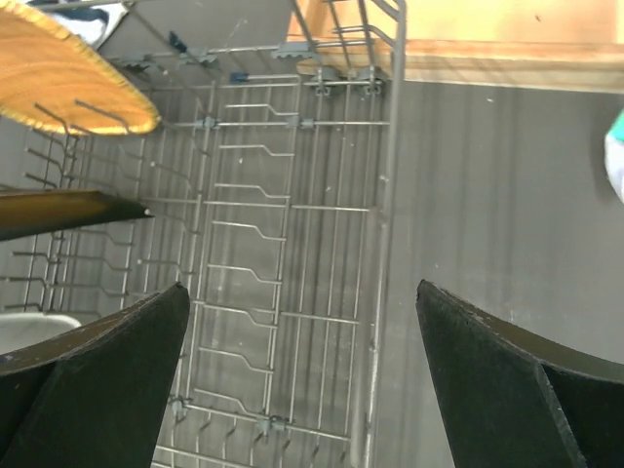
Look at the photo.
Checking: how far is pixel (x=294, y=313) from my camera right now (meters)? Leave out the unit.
0.395
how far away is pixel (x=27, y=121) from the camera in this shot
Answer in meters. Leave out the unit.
0.441
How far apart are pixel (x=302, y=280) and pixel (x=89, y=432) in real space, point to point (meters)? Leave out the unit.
0.327
